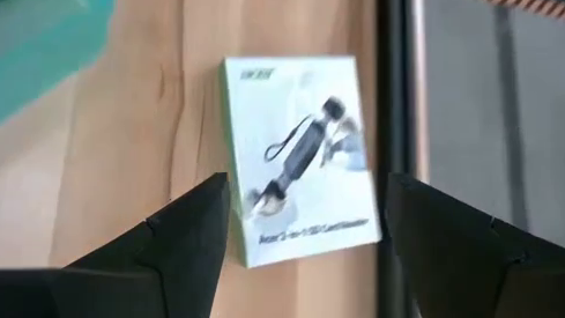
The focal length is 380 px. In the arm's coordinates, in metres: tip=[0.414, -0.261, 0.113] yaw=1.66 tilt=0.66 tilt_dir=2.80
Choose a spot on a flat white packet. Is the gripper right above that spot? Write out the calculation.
Flat white packet: pixel (299, 159)
Where the gripper would land: (241, 202)
Offset right in the picture: about 0.032 m
Offset up in the picture: about 0.025 m
Picture right, in the arm's axes = (cos(yaw), sin(yaw)) = (cos(1.66), sin(1.66)) = (-0.089, 0.996)
Picture up, in the arm's axes = (-sin(yaw), cos(yaw)) = (-0.996, -0.089)
Move = offset right * picture right + offset up * picture up = 0.032 * (-0.089, 0.996) + 0.025 * (-0.996, -0.089) = (-0.028, 0.030) m
Target = tip + move = (0.414, -0.261) + (-0.028, 0.030) = (0.386, -0.231) m
Distance to move = sqrt((-0.028)^2 + 0.030^2) = 0.041 m
Lined up (within 0.02 m)? 0.041 >= 0.02, so no
